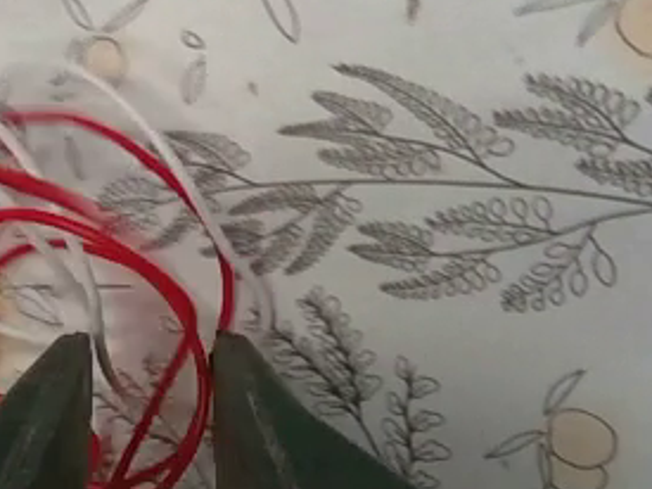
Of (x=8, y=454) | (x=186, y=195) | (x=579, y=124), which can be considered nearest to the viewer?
(x=8, y=454)

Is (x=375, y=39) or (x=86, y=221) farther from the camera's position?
(x=86, y=221)

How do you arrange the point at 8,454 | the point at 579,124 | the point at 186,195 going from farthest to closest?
1. the point at 186,195
2. the point at 579,124
3. the point at 8,454

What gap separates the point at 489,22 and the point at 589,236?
34mm

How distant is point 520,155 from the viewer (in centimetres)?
14.1

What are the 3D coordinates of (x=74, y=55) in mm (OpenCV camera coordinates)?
(-46, -34, 164)

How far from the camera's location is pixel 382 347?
0.500ft

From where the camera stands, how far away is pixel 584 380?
14.3cm

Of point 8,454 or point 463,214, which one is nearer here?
point 8,454

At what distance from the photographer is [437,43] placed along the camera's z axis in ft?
0.468

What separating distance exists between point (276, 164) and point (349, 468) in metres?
0.071

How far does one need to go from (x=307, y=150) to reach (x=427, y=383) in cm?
4.1

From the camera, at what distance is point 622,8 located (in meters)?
0.134

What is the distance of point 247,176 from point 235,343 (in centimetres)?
3.1

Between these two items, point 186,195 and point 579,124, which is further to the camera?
point 186,195

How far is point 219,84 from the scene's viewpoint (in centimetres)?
15.6

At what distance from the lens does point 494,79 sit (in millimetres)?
141

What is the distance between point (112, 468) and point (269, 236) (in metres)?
0.056

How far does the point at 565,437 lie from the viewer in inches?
5.70

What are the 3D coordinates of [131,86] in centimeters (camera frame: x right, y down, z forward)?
(-3.4, -2.8, 16.1)

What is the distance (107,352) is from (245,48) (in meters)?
0.062

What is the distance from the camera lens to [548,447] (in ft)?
0.478

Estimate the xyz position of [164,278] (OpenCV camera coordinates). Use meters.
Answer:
(-0.028, 0.006, 0.162)
